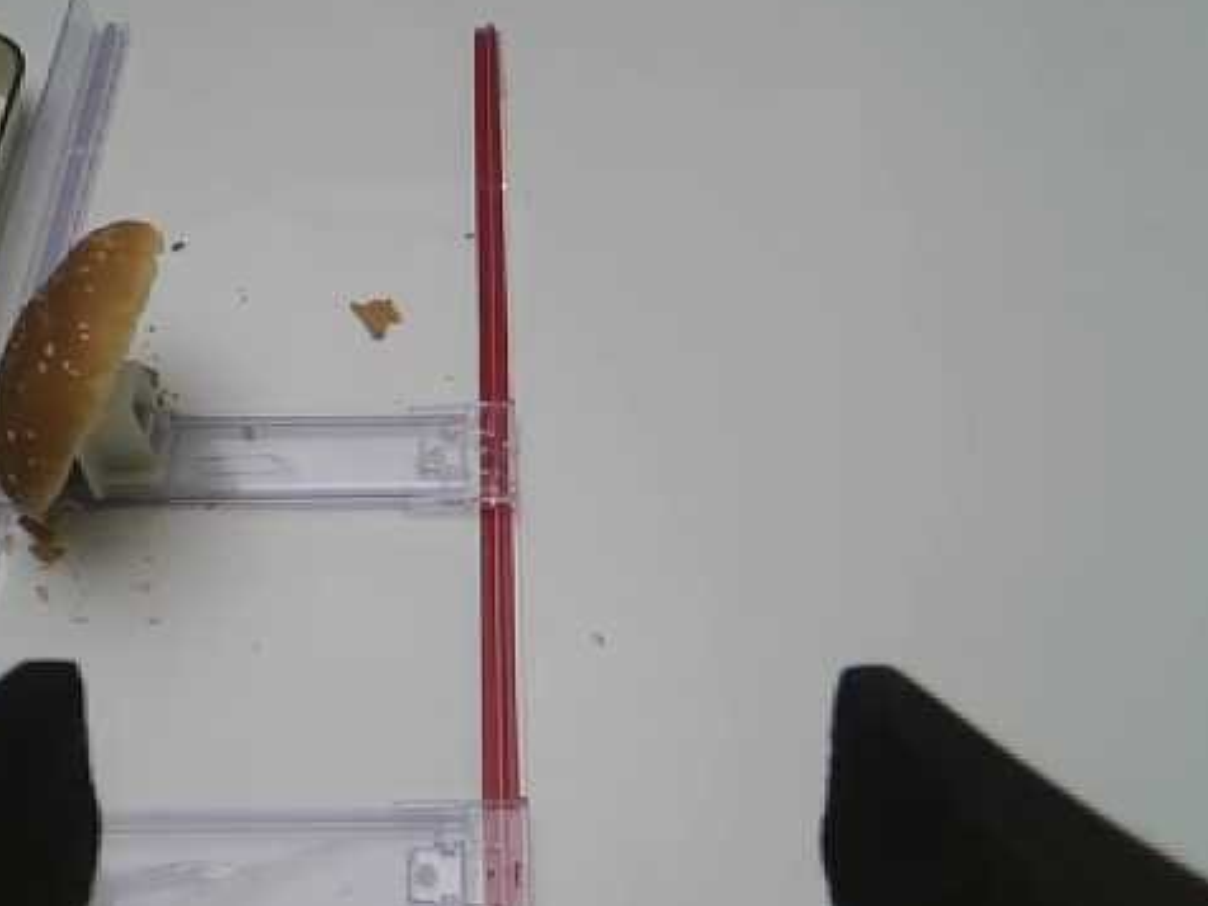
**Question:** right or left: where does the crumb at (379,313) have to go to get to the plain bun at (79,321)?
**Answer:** left

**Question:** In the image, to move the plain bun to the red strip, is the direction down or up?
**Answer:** down

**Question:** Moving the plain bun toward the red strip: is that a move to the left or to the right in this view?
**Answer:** right

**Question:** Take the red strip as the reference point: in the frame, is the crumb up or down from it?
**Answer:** up

